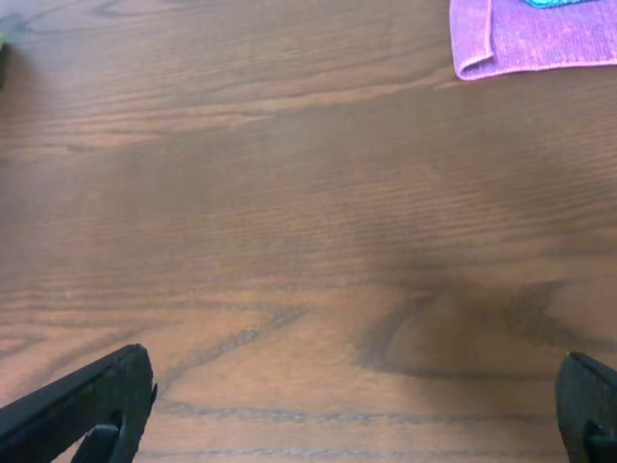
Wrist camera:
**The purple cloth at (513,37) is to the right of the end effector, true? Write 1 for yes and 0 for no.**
1

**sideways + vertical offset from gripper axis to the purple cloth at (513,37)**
The gripper should go 0.135 meters right and 0.073 meters up.

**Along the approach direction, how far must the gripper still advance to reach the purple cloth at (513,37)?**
0.314 meters ahead.

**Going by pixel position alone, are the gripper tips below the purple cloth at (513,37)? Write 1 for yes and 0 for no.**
1.

